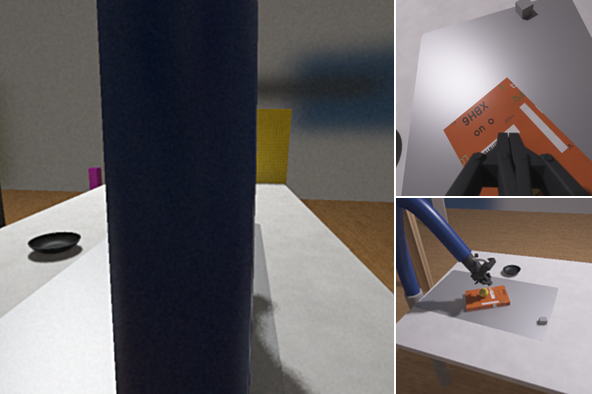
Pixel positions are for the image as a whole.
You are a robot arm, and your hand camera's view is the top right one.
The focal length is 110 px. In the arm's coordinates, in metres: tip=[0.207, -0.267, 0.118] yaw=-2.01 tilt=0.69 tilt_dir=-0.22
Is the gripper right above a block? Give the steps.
Block: pixel (524, 8)
Going straight down, the gripper lands at: (511, 138)
Gap right in the image ≈ 0.035 m
Gap up in the image ≈ 0.254 m
Image right, in the arm's axes = (cos(yaw), sin(yaw)) = (cos(-2.01), sin(-2.01)) = (-0.425, -0.905)
Image up, in the arm's axes = (-sin(yaw), cos(yaw)) = (0.905, -0.425)
Move = gap right × image right + gap up × image up = 0.035 × (-0.425, -0.905) + 0.254 × (0.905, -0.425) = (0.215, -0.140) m
Target = tip + move = (0.207, -0.267) + (0.215, -0.140) = (0.422, -0.407) m
Length of the move = √(0.215² + (-0.140)²) = 0.257 m
Lined up (within 0.02 m)? 0.257 ≥ 0.02, so no
